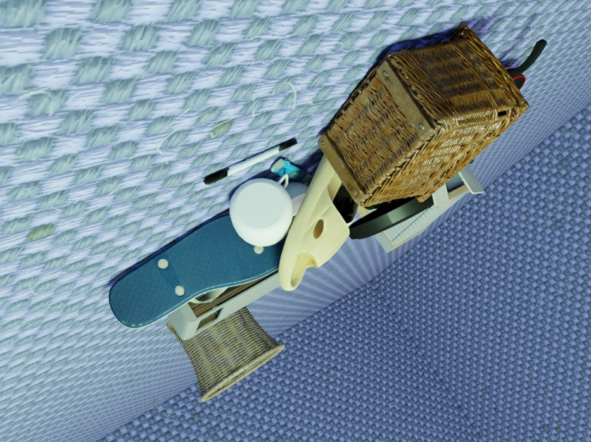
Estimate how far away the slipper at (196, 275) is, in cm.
91.8
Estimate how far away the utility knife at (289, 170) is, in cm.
95.0
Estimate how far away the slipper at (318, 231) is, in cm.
91.9
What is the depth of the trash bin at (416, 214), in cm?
143.8
